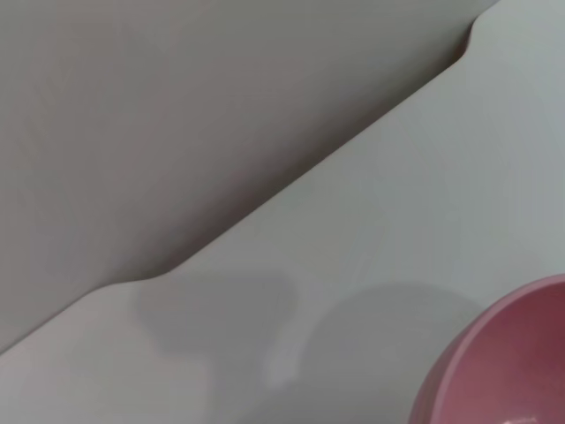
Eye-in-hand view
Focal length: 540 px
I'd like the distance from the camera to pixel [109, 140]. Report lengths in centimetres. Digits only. 28.9
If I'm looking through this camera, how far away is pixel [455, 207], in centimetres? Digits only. 38.5
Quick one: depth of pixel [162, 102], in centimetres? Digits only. 29.5
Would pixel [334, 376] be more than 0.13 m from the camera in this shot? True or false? True.
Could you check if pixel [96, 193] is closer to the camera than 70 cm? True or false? True.
